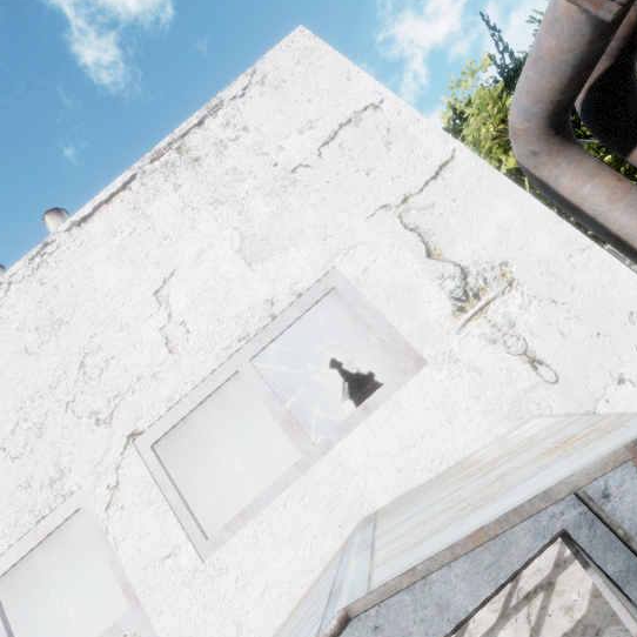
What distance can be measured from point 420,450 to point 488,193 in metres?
2.57

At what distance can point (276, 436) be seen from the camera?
2146 cm

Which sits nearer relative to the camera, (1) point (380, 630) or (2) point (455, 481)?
(2) point (455, 481)

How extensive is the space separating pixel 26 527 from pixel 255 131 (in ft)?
16.0

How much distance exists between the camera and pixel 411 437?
3314mm

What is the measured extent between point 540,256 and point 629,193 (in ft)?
4.71

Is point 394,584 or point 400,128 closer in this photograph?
point 394,584

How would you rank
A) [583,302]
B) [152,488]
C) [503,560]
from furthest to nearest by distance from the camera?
[152,488]
[583,302]
[503,560]

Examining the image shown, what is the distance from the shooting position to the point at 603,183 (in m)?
4.03

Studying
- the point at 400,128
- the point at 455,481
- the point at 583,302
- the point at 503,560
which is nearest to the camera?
the point at 455,481

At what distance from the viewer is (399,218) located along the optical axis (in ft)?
12.7

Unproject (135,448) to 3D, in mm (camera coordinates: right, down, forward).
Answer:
(-1823, 1289, 3716)

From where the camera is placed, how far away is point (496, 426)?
10.6ft

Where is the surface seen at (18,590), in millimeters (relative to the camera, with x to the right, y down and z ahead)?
(-8903, 8046, 11002)

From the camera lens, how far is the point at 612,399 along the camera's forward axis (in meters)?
3.14

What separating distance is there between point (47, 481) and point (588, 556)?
4.87 meters

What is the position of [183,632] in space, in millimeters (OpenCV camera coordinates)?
(-1156, 2691, 3220)

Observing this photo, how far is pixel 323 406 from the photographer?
21.5 m

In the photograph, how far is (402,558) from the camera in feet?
5.98

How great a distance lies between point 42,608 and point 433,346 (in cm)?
2000

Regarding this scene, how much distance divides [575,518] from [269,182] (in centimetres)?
420

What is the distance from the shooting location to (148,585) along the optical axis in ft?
11.0

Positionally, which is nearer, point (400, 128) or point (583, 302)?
point (583, 302)
